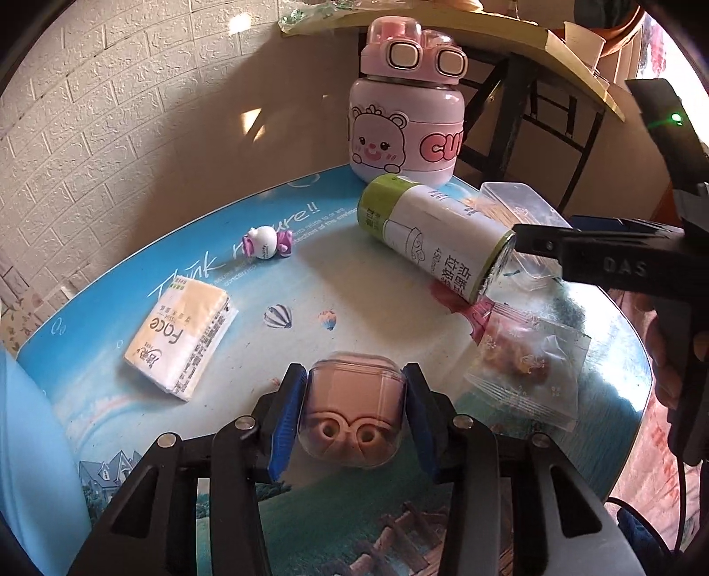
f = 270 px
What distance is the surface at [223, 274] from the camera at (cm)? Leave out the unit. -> 17.1
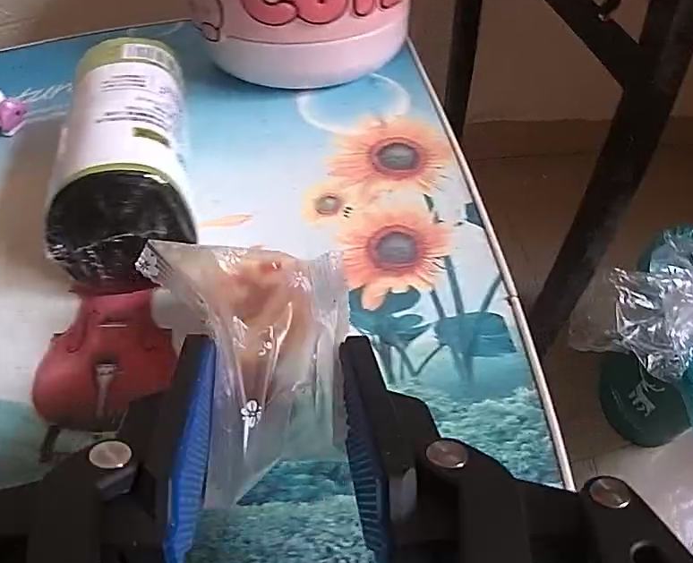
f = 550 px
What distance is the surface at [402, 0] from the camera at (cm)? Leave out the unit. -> 21.4
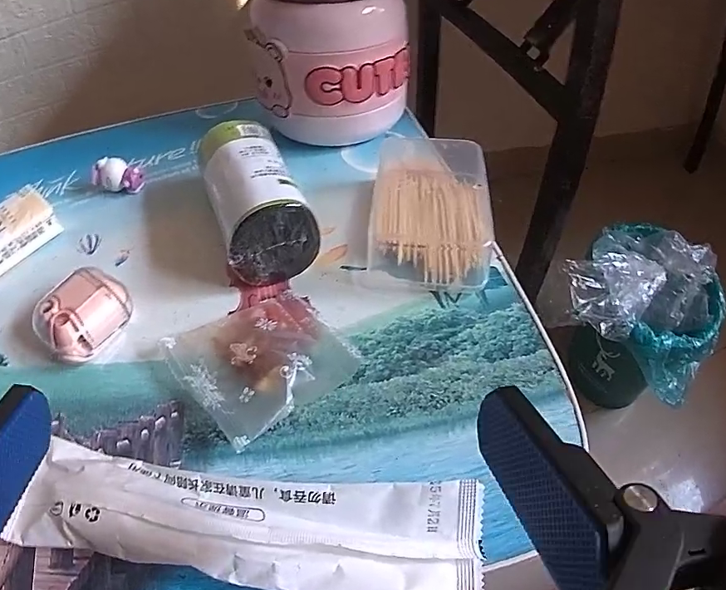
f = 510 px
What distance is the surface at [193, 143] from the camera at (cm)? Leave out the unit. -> 33.5
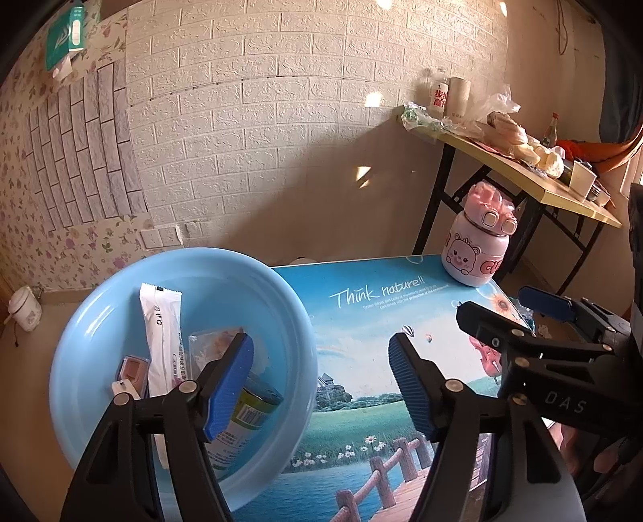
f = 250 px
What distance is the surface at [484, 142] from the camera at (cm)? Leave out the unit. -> 45.8
